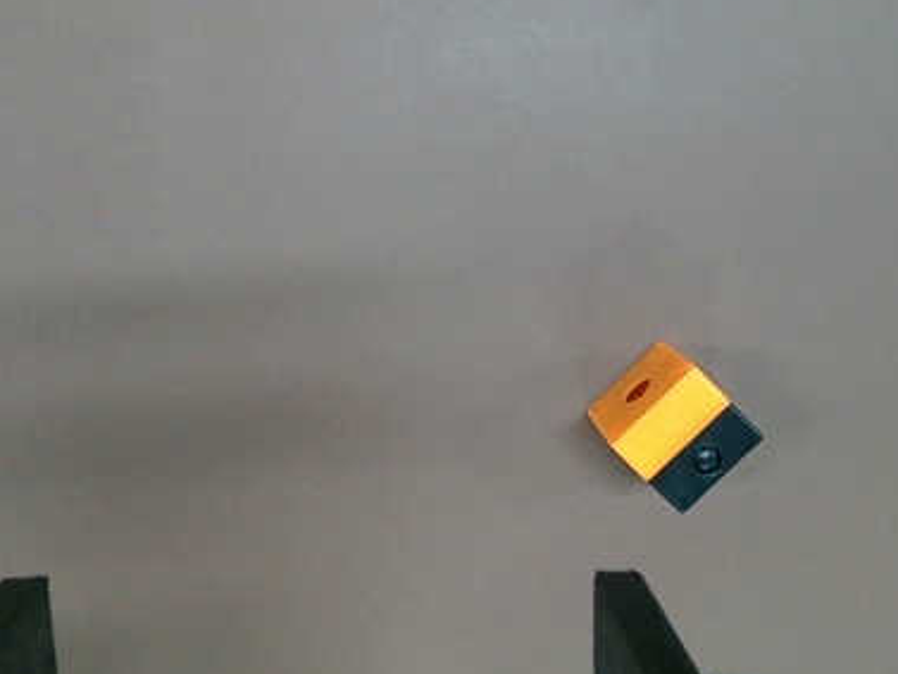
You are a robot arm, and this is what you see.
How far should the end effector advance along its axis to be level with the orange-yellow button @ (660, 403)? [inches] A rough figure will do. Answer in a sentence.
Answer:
The axial distance from the jaws to the orange-yellow button @ (660, 403) is 15 inches.
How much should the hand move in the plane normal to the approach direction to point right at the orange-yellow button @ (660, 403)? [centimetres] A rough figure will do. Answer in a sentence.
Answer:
In the tool frame, pointing the fingers straight at the orange-yellow button @ (660, 403) calls for a shift of 18 centimetres to the right and 8 centimetres down.
